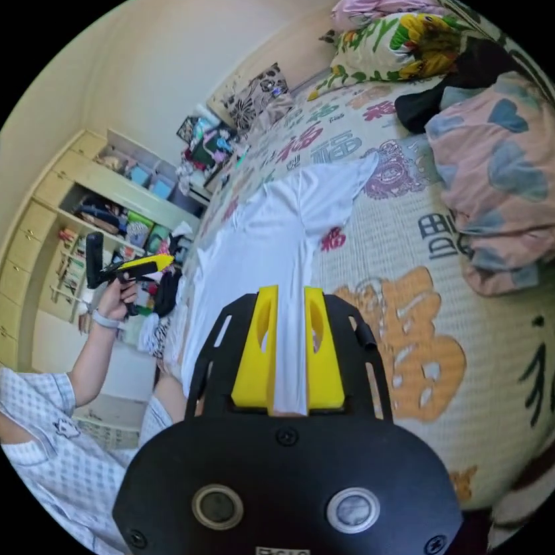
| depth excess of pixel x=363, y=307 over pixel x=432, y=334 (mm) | 63 |
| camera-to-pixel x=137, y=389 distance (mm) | 1869 |
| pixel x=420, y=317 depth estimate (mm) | 145 |
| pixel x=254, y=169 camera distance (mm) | 754 |
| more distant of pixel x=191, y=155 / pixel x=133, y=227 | pixel x=133, y=227 |
